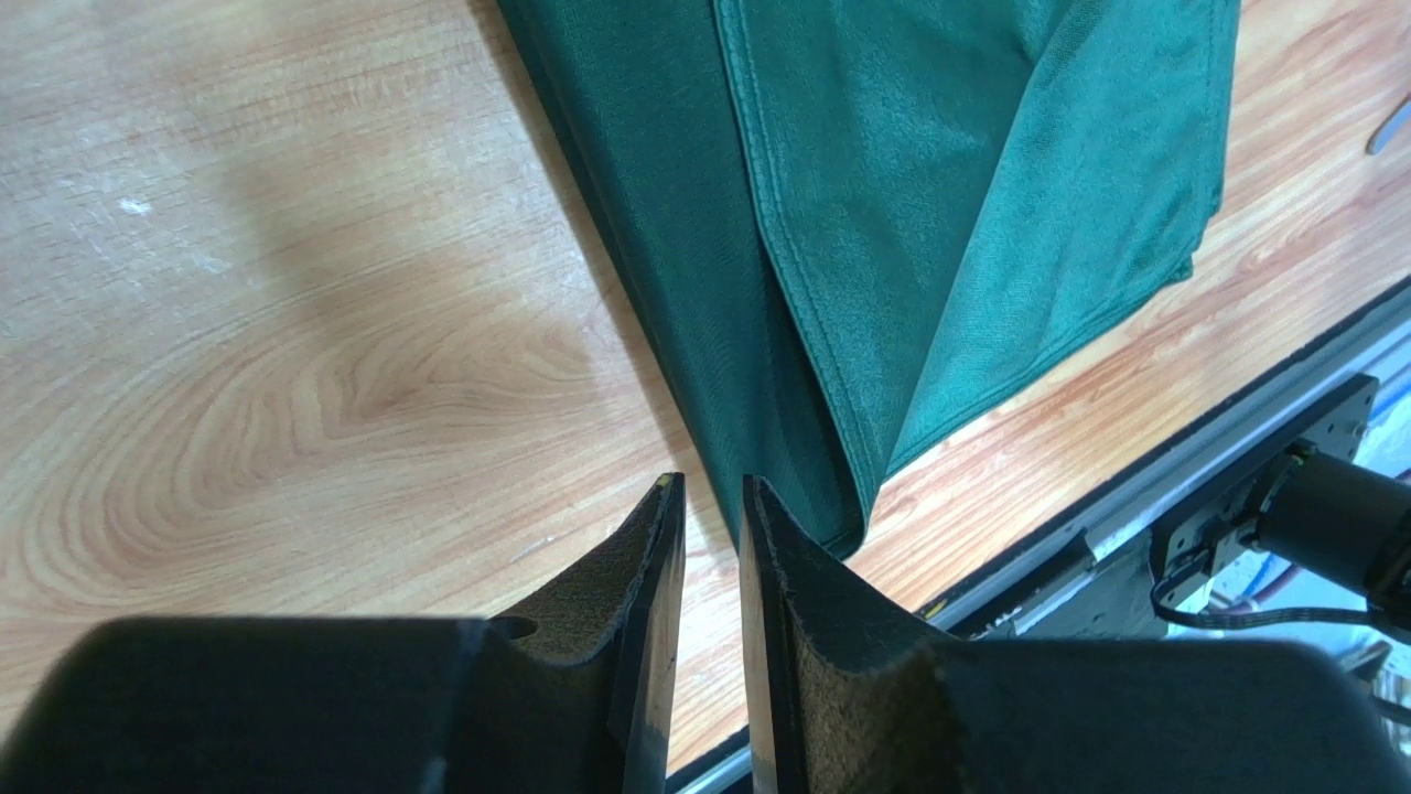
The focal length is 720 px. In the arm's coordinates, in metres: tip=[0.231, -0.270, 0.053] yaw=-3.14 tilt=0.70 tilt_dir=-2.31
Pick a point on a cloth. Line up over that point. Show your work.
Cloth: at (898, 180)
Where the gripper would land: (625, 418)
Offset right in the picture: about 0.084 m
Offset up in the picture: about 0.058 m
Picture right, in the arm's axes = (cos(yaw), sin(yaw)) = (cos(-3.14), sin(-3.14)) = (-1.000, -0.002)
Picture up, in the arm's axes = (-sin(yaw), cos(yaw)) = (0.002, -1.000)
Move = offset right * picture right + offset up * picture up = 0.084 * (-1.000, -0.002) + 0.058 * (0.002, -1.000) = (-0.084, -0.058) m
New position = tip + move = (0.231, -0.270) + (-0.084, -0.058) = (0.147, -0.328) m
Length of the move = sqrt((-0.084)^2 + (-0.058)^2) = 0.102 m
Lined up to begin with (within 0.02 m)? 0.102 >= 0.02, so no
